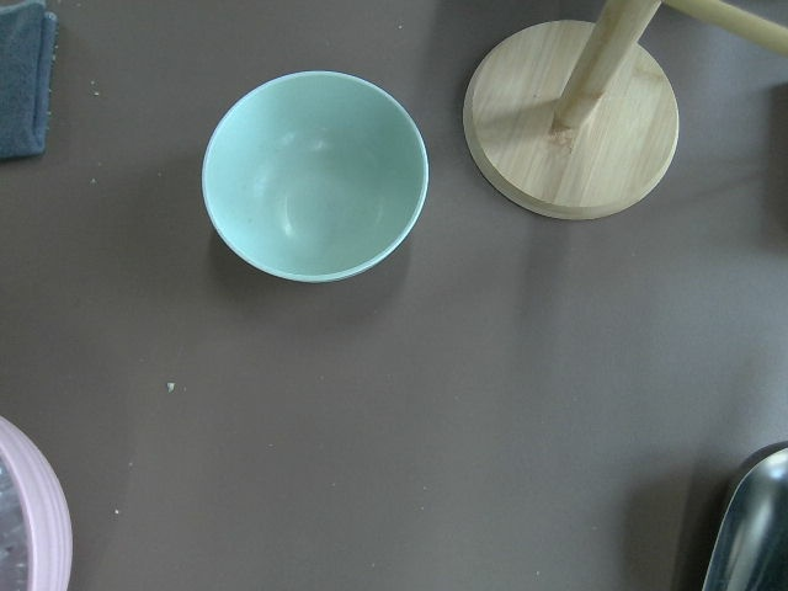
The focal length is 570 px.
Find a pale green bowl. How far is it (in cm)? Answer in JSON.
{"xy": [315, 160], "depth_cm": 38.8}
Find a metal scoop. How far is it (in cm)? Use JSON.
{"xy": [751, 547], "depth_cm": 32.2}
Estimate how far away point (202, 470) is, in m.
0.355
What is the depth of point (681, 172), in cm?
39.9
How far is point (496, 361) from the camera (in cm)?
37.0
